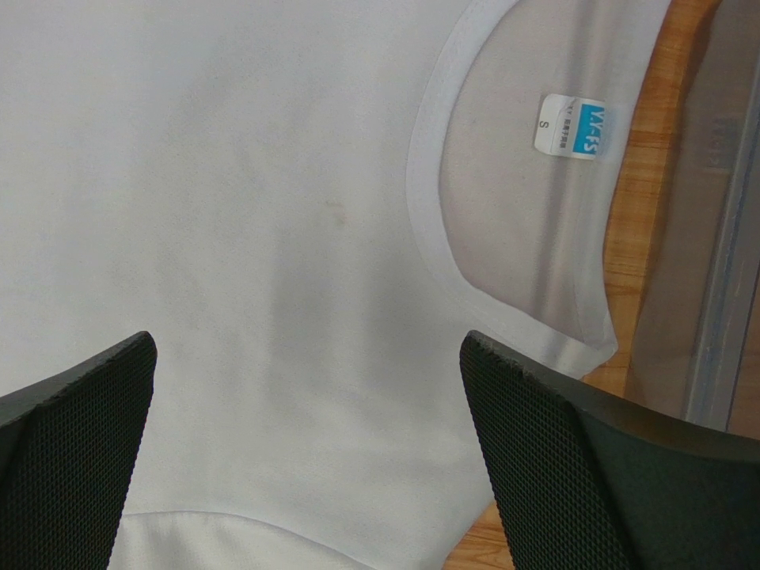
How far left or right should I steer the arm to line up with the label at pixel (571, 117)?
11.1 centimetres to the right, more or less.
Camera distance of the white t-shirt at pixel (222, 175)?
It's about 22.9 centimetres away.
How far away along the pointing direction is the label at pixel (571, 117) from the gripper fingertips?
About 11.2 centimetres, forward only.
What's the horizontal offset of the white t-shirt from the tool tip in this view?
4.0 centimetres to the left, roughly.
